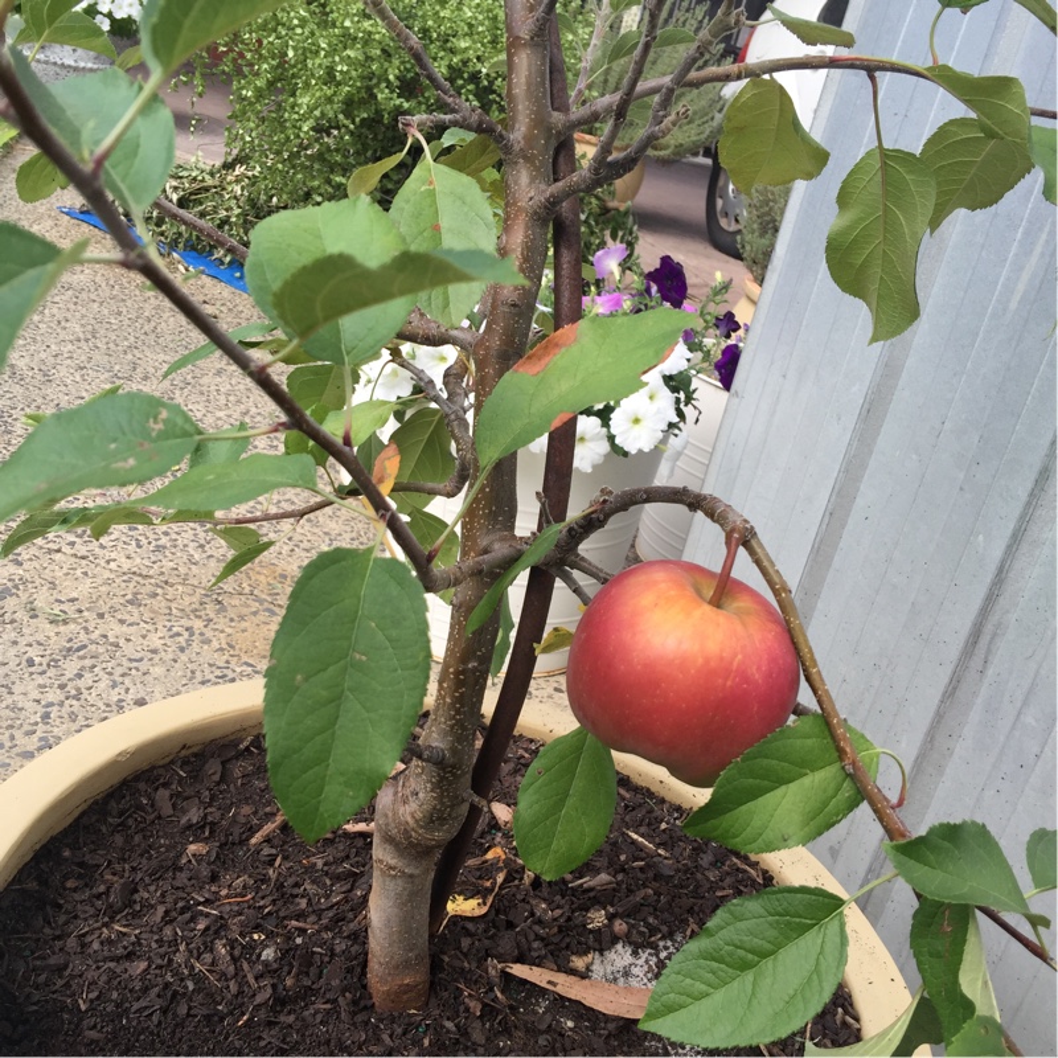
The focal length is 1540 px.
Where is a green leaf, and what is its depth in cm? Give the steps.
Pixel: (344, 685)
Endpoints: (310, 839), (373, 548)
Apparent size = √((373 − 310)² + (839 − 548)²) = 298 px
Physical size ≈ 9.1 cm
Depth = focal length × physical size / apparent size = 1540 × 9.1 / 298 = 47.0 cm
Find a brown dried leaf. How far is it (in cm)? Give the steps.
Pixel: (586, 991)
Endpoints: (500, 966), (646, 1007)
Apparent size = √((646 − 500)² + (1007 − 966)²) = 152 px
Physical size ≈ 6.5 cm
Depth = focal length × physical size / apparent size = 1540 × 6.5 / 152 = 65.9 cm
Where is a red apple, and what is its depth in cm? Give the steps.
Pixel: (680, 668)
Endpoints: (574, 639), (794, 700)
Apparent size = √((794 − 574)² + (700 − 639)²) = 228 px
Physical size ≈ 7.8 cm
Depth = focal length × physical size / apparent size = 1540 × 7.8 / 228 = 52.7 cm
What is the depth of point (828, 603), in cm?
88.6
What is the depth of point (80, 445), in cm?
44.5
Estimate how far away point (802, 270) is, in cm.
90.9
